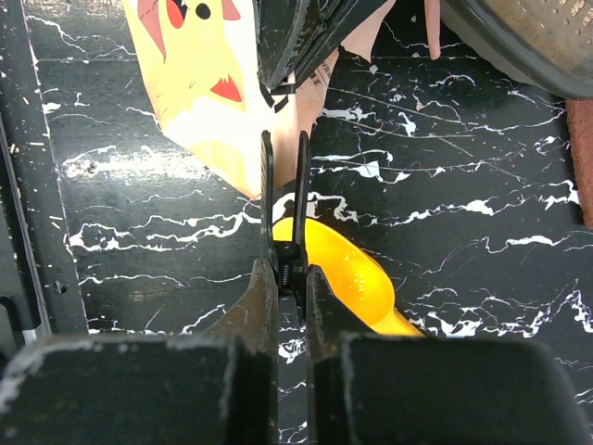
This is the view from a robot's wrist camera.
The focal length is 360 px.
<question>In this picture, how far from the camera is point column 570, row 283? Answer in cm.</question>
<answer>35.9 cm</answer>
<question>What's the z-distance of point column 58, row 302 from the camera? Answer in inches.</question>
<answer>12.9 in</answer>
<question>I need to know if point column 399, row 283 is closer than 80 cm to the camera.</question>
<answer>yes</answer>
